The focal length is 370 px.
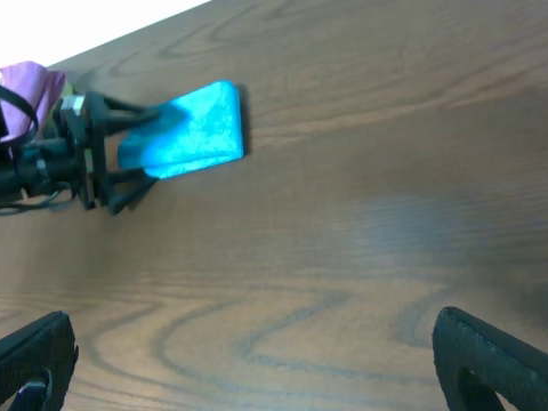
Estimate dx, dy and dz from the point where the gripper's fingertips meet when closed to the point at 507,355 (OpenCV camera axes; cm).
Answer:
(5.1, -0.6, -2.2)

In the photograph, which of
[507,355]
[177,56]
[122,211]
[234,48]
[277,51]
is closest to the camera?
[507,355]

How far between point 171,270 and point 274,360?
15.3cm

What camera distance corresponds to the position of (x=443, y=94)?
1.262 feet

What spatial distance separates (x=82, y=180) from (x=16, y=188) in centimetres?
6.1

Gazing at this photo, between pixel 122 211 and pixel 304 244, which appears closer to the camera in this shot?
pixel 304 244

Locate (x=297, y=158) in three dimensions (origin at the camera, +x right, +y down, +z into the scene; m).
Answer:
(0.025, -0.052, 0.412)

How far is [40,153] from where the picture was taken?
1.152 feet

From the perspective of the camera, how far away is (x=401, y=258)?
32.5cm

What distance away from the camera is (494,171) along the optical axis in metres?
0.332

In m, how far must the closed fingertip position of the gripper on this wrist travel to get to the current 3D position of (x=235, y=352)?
0.263

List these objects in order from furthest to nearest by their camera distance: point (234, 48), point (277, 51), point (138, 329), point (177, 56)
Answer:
point (177, 56), point (234, 48), point (277, 51), point (138, 329)

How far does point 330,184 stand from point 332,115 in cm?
8.9

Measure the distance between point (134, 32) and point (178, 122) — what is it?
35.5cm

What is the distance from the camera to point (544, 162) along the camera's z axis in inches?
12.67

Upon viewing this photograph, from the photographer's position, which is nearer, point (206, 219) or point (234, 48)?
point (206, 219)

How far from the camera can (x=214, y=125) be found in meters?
0.435

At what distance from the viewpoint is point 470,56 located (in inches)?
15.52

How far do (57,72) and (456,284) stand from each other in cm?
64.8

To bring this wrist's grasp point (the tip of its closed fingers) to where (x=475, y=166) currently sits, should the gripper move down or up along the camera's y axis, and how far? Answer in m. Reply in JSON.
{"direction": "up", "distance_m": 0.069}

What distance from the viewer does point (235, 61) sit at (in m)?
0.531

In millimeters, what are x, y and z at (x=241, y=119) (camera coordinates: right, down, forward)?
(-42, -110, 470)

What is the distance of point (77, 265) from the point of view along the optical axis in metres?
0.457

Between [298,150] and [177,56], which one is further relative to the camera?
[177,56]

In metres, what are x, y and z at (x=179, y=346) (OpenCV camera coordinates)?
(-0.093, 0.139, 0.358)

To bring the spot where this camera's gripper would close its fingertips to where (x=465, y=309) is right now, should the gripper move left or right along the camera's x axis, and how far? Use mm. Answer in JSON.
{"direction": "right", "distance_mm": 152}

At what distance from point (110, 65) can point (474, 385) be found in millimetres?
733
